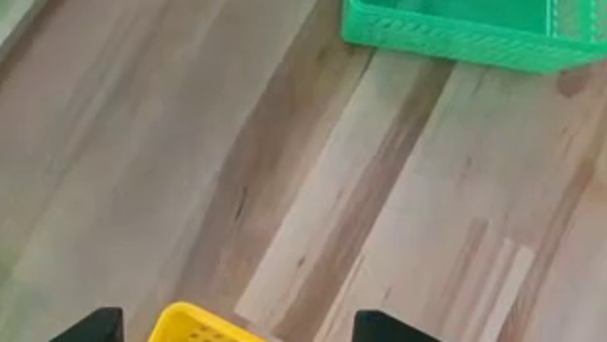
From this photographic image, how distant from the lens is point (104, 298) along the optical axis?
0.304 m

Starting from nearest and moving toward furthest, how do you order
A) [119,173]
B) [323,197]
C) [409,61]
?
[119,173] → [323,197] → [409,61]

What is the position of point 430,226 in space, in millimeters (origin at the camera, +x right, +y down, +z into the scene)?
(68, 31, 360)

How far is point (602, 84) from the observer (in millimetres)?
410

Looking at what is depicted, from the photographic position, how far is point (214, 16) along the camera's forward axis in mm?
356

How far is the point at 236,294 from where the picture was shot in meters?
0.322

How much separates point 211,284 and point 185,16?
14.9 cm

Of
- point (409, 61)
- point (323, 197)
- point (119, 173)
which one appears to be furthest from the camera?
point (409, 61)

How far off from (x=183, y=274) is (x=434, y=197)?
14.5cm

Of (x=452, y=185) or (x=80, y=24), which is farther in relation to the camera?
(x=452, y=185)

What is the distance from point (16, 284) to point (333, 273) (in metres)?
0.165

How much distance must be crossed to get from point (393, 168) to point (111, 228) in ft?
0.516

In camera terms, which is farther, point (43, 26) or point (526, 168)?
point (526, 168)

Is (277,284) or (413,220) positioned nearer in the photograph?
(277,284)

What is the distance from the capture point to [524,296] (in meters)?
0.364

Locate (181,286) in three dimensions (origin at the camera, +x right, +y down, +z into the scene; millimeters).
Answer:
(-63, 59, 316)

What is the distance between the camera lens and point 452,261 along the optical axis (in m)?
0.358

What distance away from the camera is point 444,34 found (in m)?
0.343

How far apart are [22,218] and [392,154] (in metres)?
0.202

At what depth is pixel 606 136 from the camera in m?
0.402

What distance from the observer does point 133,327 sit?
0.998ft

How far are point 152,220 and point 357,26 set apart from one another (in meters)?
0.147

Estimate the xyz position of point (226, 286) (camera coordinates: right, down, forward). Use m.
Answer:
(-0.040, 0.060, 0.322)
